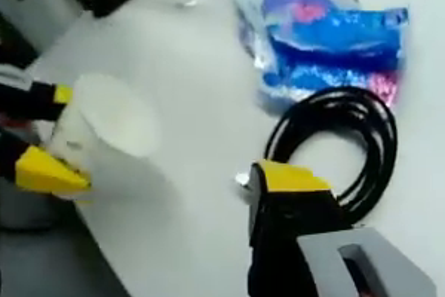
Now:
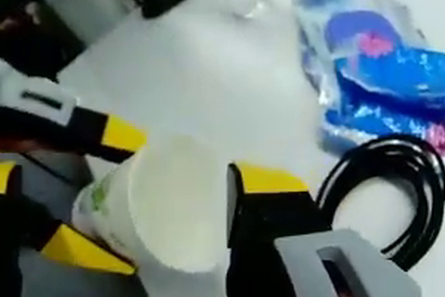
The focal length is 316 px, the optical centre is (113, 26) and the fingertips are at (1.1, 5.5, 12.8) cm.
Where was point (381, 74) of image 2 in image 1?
[315, 35]
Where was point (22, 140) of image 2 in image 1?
out of view
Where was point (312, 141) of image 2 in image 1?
[253, 105]
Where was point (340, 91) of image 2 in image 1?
[275, 54]
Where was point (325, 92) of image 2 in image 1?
[260, 57]
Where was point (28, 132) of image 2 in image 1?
[1, 105]
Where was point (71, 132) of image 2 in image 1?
[32, 97]
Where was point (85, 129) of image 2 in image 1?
[41, 94]
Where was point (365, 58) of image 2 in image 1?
[299, 24]
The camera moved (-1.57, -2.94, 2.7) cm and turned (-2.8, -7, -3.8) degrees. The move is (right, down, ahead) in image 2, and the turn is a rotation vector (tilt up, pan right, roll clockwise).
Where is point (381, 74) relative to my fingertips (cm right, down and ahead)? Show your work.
Same point in image 1: (315, 35)
Lens distortion: too large to triangulate
Depth by eye: about 18.1 cm
Right of the camera: about 21.3 cm
Down from the camera: about 3.9 cm
From the fingertips = (right, down, depth) - fingertips = (21.3, 3.9, 18.1) - (1.1, 5.5, 12.8) = (20.2, -1.6, 5.3) cm
Between the fingers? no
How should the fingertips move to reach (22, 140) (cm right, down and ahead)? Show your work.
Same point in image 1: out of view, so can't triangulate
Depth by eye: about 19.0 cm
Right of the camera: about -5.9 cm
Down from the camera: about 7.4 cm
From the fingertips = (right, down, depth) - fingertips = (-5.9, 7.4, 19.0) - (1.1, 5.5, 12.8) = (-7.0, 1.9, 6.2) cm
Between the fingers? no
